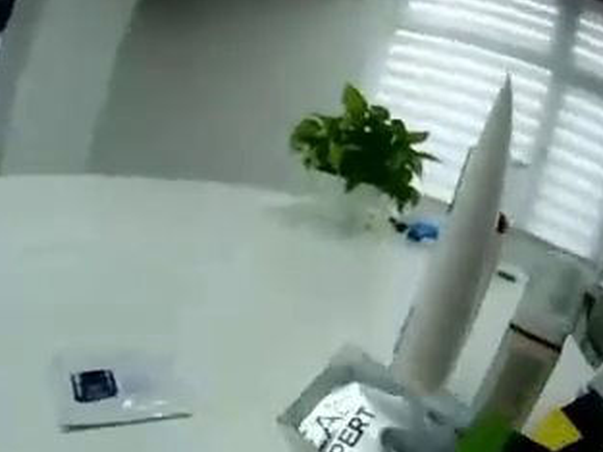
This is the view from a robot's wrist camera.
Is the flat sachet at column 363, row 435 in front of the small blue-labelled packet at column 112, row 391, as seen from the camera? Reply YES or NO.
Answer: YES
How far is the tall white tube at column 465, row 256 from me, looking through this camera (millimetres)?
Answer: 170 millimetres
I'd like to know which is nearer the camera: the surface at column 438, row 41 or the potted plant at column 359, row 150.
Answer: the potted plant at column 359, row 150
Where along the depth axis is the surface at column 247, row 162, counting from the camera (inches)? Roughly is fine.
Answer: 112 inches
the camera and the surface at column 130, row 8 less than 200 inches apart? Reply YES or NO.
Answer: YES
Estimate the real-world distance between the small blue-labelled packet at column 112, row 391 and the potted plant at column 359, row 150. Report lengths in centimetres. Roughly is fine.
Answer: 87 centimetres
